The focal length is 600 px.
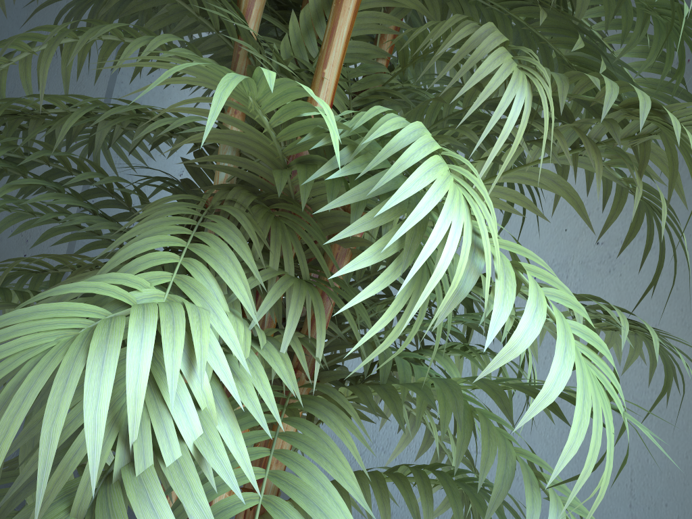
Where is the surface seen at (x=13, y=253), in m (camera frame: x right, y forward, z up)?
(-1.27, 2.30, 0.02)

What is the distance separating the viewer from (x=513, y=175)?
0.62 metres

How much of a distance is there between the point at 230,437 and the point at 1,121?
463 millimetres

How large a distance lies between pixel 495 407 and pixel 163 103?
1527 millimetres

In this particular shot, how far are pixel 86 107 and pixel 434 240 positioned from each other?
430mm

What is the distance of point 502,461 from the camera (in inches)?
18.6

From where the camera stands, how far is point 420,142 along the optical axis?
1.27 feet

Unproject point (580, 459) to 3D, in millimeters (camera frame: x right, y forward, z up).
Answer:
(568, 1454, -485)

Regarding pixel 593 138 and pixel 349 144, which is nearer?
pixel 349 144

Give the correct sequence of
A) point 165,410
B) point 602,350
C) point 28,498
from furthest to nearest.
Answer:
point 602,350 > point 28,498 > point 165,410

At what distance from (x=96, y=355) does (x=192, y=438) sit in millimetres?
68

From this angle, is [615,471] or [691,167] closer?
[691,167]

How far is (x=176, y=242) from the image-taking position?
424mm

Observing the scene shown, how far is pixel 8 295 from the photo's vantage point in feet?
1.92

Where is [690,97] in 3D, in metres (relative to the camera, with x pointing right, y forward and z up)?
(0.45, 0.79, 0.21)

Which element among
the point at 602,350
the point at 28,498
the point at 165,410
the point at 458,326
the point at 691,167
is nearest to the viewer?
the point at 165,410

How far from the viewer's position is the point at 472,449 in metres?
1.55

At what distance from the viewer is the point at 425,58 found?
0.63m

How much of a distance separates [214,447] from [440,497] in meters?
1.39

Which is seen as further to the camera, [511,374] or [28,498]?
[511,374]

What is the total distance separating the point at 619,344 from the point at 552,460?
90cm

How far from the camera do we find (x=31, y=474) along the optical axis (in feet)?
0.96

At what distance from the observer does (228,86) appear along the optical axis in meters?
0.35
